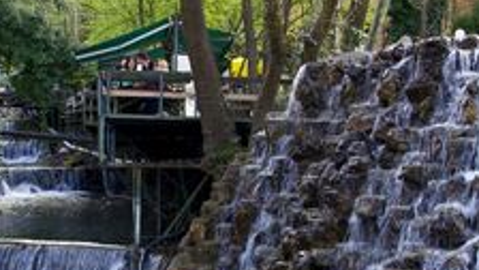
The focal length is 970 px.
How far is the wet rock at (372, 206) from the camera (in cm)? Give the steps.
Endpoints: (355, 206), (384, 206)
Actual size ≈ 33.5 cm
Apparent size = 384 - 355 = 29 px
Distance from the camera = focal length * actual size / apparent size = 970 * 33.5 / 29 = 1120.5 cm
